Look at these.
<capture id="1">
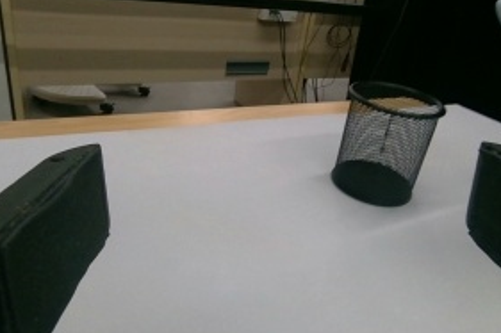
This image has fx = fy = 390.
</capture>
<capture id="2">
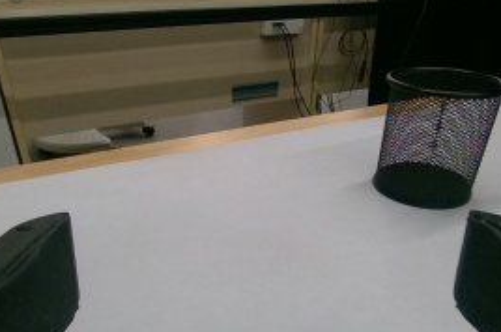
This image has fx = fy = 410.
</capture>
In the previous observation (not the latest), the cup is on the right.
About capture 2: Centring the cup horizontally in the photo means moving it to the left.
